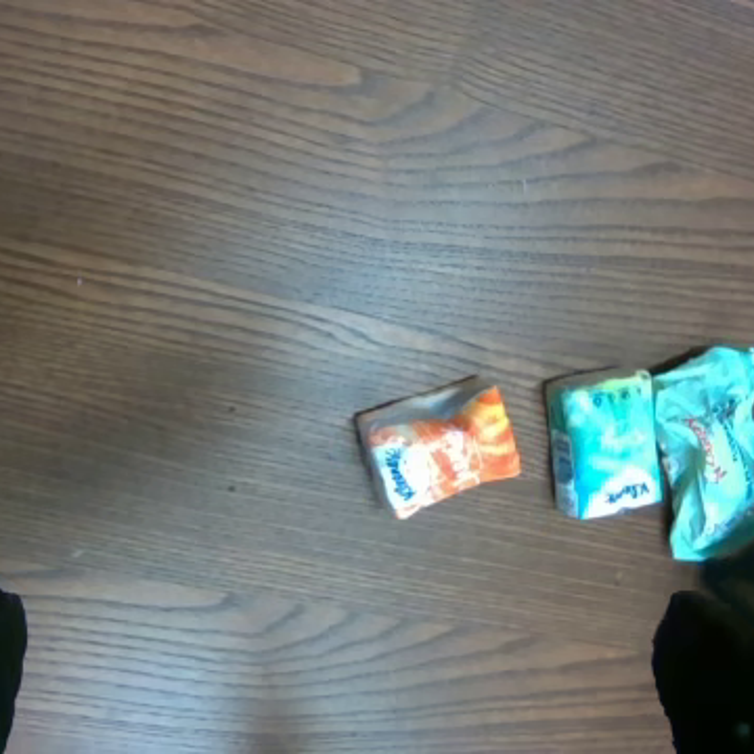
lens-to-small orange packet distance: 0.341 meters
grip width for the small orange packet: 0.075 meters
